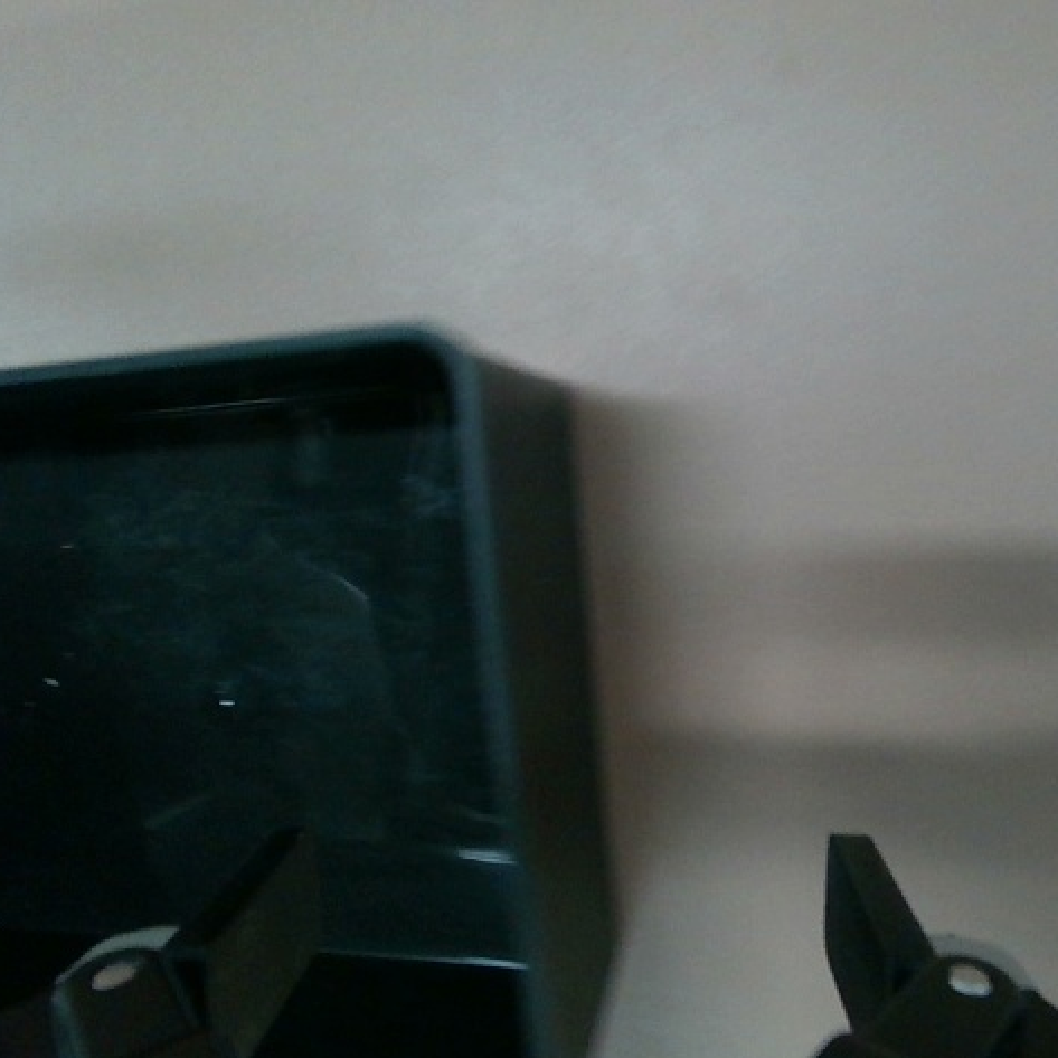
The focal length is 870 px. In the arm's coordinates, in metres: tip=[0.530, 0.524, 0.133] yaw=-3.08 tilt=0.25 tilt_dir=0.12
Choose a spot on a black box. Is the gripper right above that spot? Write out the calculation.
Black box: at (247, 591)
Where the gripper would land: (700, 664)
Error right in the image ≈ -0.173 m
Error up in the image ≈ 0.021 m
Image right, in the arm's axes = (cos(yaw), sin(yaw)) = (cos(-3.08), sin(-3.08)) = (-0.998, -0.062)
Image up, in the arm's axes = (-sin(yaw), cos(yaw)) = (0.062, -0.998)
Move = error right × image right + error up × image up = -0.173 × (-0.998, -0.062) + 0.021 × (0.062, -0.998) = (0.174, -0.010) m
Goal = tip + move = (0.530, 0.524) + (0.174, -0.010) = (0.704, 0.514) m
Distance to move = √(0.174² + (-0.010)²) = 0.174 m
Lined up (within 0.02 m)? 0.174 ≥ 0.02, so no
